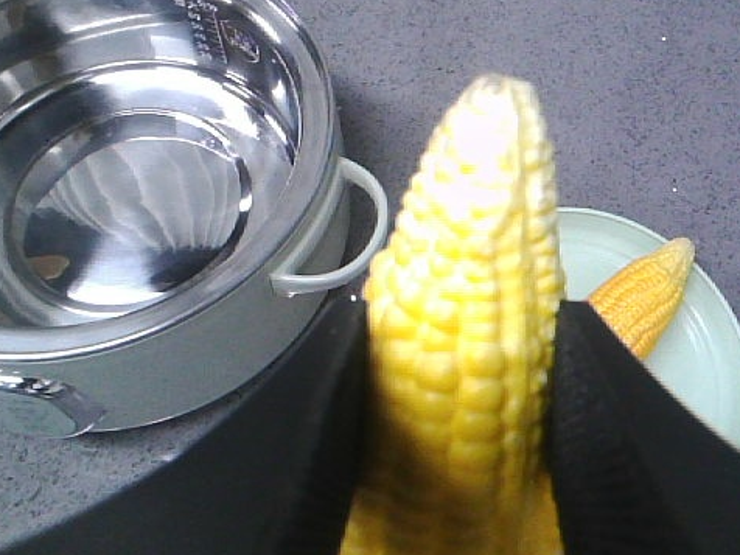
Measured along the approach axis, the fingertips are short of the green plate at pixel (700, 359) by 27 cm.
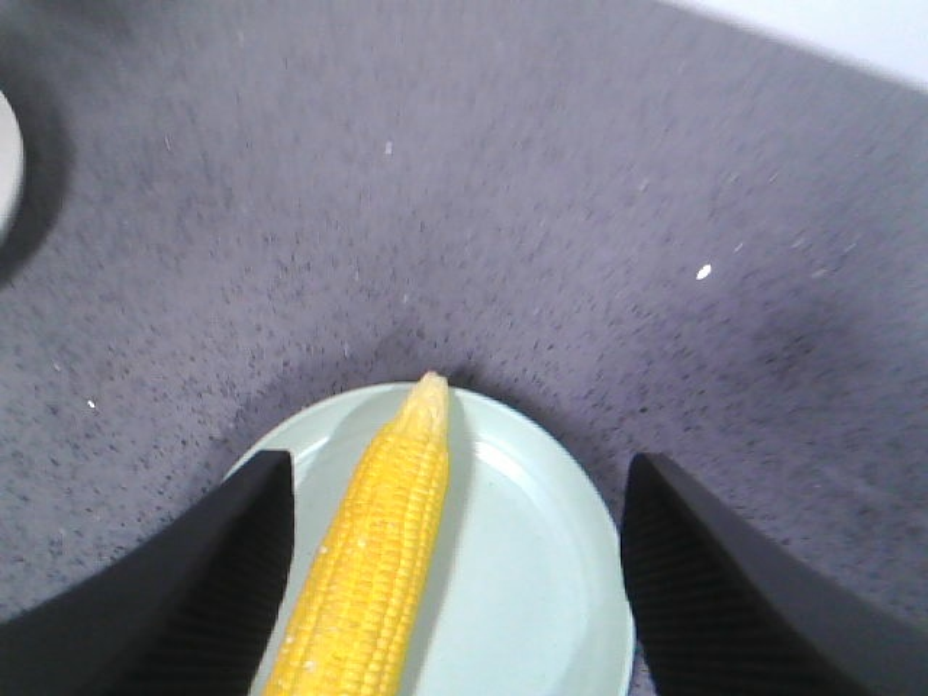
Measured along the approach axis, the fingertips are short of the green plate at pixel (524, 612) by 14 cm.
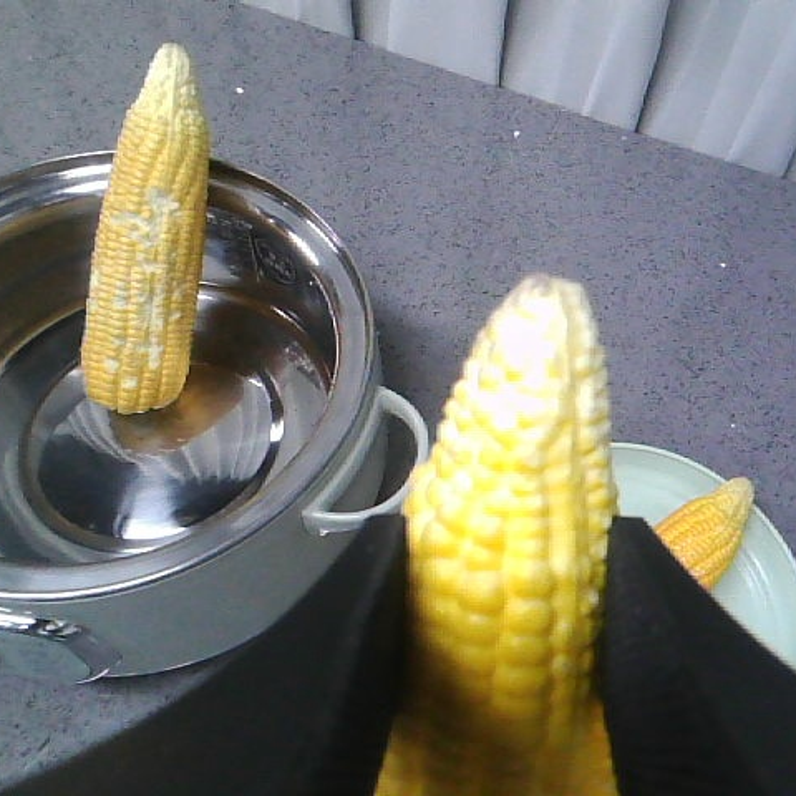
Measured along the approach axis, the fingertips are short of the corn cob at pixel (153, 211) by 29 cm.
